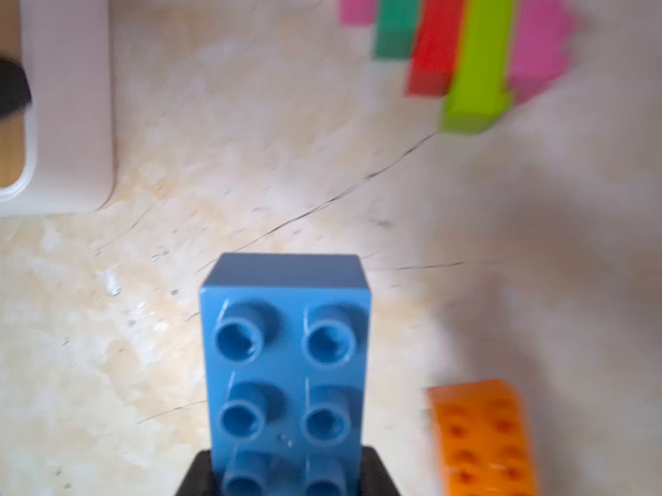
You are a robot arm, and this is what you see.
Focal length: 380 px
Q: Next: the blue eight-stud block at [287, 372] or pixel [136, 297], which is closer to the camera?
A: The blue eight-stud block at [287, 372].
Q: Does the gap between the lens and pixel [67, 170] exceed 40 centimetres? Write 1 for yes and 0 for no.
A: 0
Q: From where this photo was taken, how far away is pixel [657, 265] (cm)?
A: 20 centimetres.
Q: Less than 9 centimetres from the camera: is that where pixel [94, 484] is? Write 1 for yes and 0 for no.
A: 0
